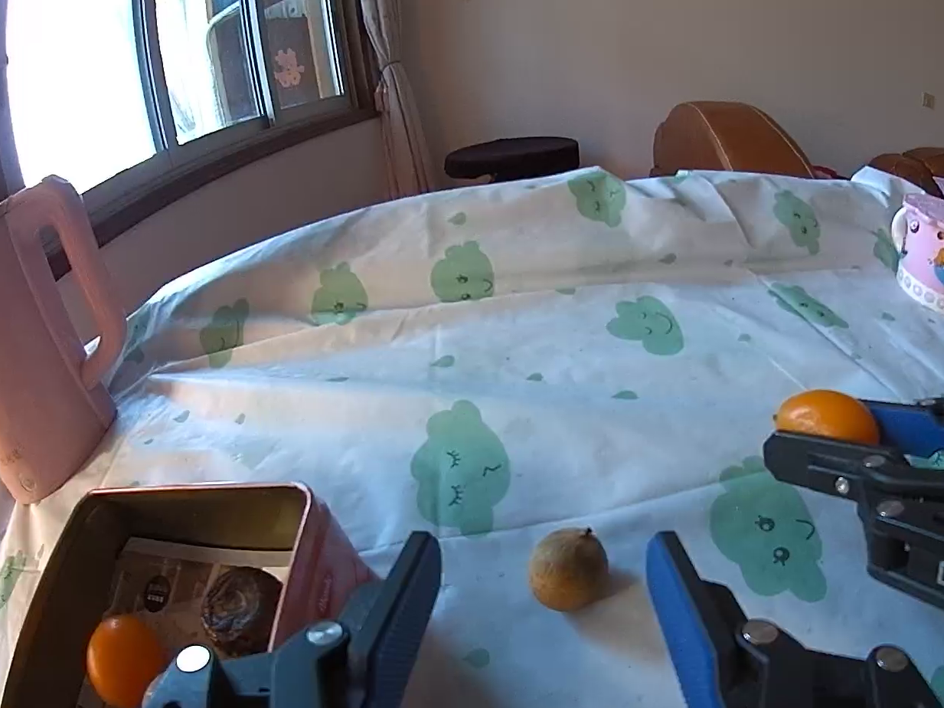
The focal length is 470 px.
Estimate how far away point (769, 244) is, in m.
0.328
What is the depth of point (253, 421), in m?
0.238
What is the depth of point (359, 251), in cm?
31.1
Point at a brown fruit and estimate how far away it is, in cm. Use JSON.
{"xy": [569, 571], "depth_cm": 14.0}
